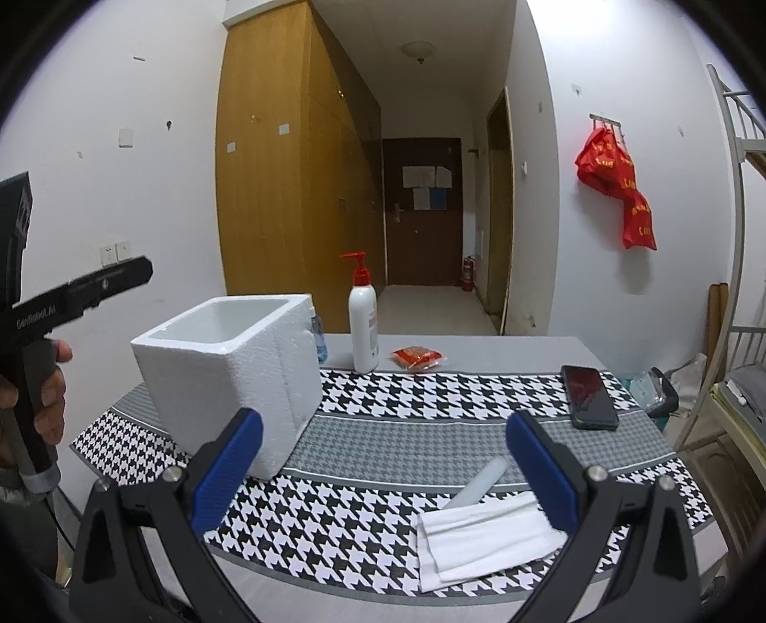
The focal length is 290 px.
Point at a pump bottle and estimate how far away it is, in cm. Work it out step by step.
Location: (363, 326)
Edge pixels: (348, 314), (377, 310)
Size in the image = √((377 - 348)² + (314 - 310)²) = 29 px
Physical size ≈ 4.8 cm
Depth = focal length · physical size / size in the image = 290 · 4.8 / 29 = 48.0 cm
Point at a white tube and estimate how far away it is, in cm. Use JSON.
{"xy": [479, 484], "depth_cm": 25.7}
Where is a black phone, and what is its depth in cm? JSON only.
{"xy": [589, 396], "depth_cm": 36.3}
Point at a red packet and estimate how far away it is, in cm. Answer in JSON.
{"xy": [417, 357], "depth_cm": 49.6}
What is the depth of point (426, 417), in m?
0.38
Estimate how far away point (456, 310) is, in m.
3.04
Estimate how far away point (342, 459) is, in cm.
31.6
